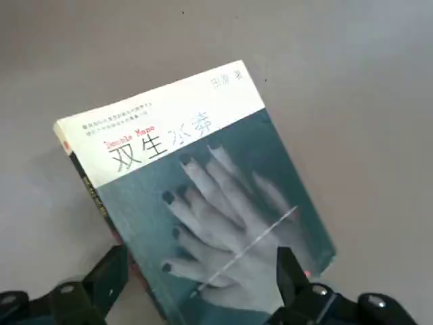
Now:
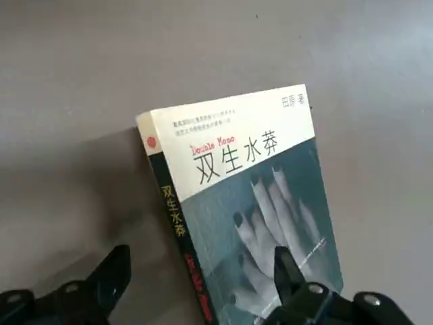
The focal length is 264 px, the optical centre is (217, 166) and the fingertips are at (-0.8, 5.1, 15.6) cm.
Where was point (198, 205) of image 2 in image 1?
[117, 189]
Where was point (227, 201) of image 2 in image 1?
[153, 182]
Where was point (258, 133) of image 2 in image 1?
[184, 117]
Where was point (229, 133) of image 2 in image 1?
[147, 123]
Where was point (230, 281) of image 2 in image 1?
[162, 251]
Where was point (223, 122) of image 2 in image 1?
[140, 115]
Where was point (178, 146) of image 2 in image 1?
[90, 144]
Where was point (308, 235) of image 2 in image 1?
[271, 204]
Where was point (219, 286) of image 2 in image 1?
[148, 256]
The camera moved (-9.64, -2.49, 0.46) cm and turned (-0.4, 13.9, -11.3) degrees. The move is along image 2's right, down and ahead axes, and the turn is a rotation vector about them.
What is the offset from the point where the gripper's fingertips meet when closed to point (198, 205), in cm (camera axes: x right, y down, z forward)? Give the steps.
In image 1: (117, 189)
Lens distortion: small
With the camera's turn undone = (117, 189) rotated by (0.4, -13.9, 11.3) degrees = (32, 160)
Shift in x = 32 - 198 = -166 px
Pixels from centre = 32 - 217 = -185 px
Depth = (focal length * move right - pixels from centre * move ahead) / shift = (264 * (-9.64) - (-185) * 0.46) / (-166) = (-2544.96 - (-85.1)) / (-166) = -2459.86 / (-166) = 14.8 cm
Right of the camera = (x - centre x) * depth / focal length = (198 - 217) * 14.8 / 264 = -1.1 cm
Down from the camera = (y - centre y) * depth / focal length = (205 - 166) * 14.8 / 264 = 2.2 cm
Offset = (right, down, depth) - fingertips = (-1.1, 2.2, 14.8) - (-0.8, 5.1, 15.6) = (-0.3, -2.9, -0.8) cm
Would closing now pinch that exact spot? no
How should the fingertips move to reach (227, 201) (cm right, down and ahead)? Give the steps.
In image 1: (153, 182)
Lens distortion: small
With the camera's turn undone = (153, 182) rotated by (0.4, -13.9, 11.3) degrees = (78, 161)
Shift in x = 78 - 227 = -149 px
Pixels from centre = 78 - 217 = -139 px
Depth = (focal length * move right - pixels from centre * move ahead) / shift = (264 * (-9.64) - (-139) * 0.46) / (-149) = (-2544.96 - (-63.94)) / (-149) = -2481.02 / (-149) = 16.7 cm
Right of the camera = (x - centre x) * depth / focal length = (227 - 217) * 16.7 / 264 = 0.6 cm
Down from the camera = (y - centre y) * depth / focal length = (201 - 166) * 16.7 / 264 = 2.2 cm
Offset = (right, down, depth) - fingertips = (0.6, 2.2, 16.7) - (-0.8, 5.1, 15.6) = (1.4, -2.9, 1.1) cm
Would closing now pinch that exact spot? no
